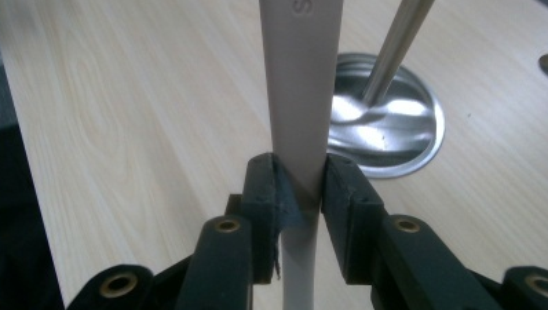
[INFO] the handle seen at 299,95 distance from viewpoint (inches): 3.0
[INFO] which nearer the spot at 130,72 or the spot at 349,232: spot at 349,232
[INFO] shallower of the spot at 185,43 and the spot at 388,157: spot at 388,157
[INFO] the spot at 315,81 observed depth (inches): 2.9
